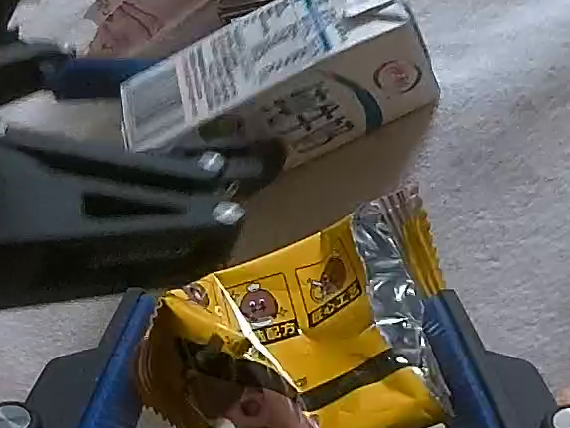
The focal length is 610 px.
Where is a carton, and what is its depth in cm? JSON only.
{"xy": [287, 71], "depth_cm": 20.7}
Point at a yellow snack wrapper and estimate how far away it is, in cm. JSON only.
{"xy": [297, 349], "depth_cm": 10.6}
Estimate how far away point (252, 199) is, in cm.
25.3
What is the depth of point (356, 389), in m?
0.098
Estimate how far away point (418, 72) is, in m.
0.219
